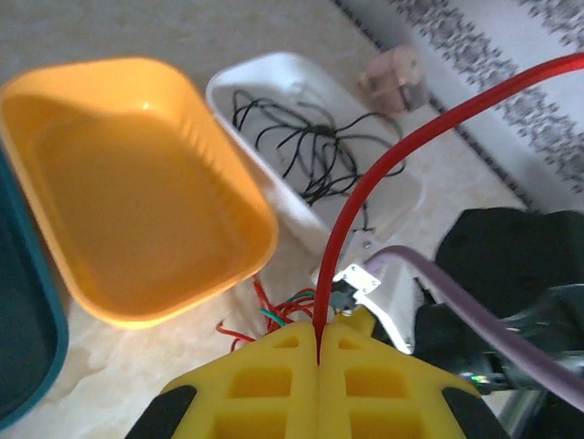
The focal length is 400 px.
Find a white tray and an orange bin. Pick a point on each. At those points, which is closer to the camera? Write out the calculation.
White tray: at (288, 79), depth: about 49.5 cm
Orange bin: at (155, 217), depth: about 36.9 cm
Compare the depths: 36.9 < 49.5
Closer: orange bin
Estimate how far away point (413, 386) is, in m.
0.07
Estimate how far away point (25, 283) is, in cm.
30.1
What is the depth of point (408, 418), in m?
0.06
